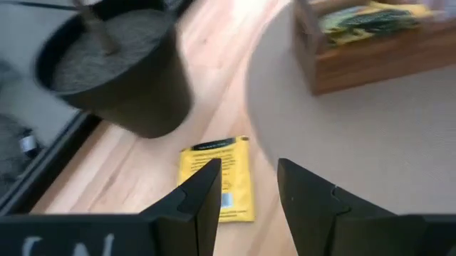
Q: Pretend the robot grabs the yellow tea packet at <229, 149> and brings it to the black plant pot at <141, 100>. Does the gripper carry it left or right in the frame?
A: left
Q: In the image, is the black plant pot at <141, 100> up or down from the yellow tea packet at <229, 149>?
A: up
